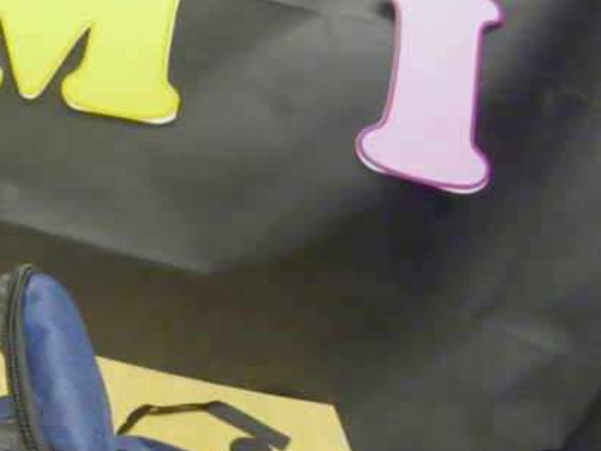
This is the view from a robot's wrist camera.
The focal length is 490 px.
distance the surface at column 212, row 175 to the black strap @ column 245, row 423 (cm): 34.0
the black strap @ column 245, row 423 camera distance (cm): 55.4
the surface at column 250, row 64 camera depth (cm): 55.1
the surface at column 301, row 79 camera depth (cm): 55.3
distance from the surface at column 123, row 318 to the surface at column 301, row 79 (cm): 40.3
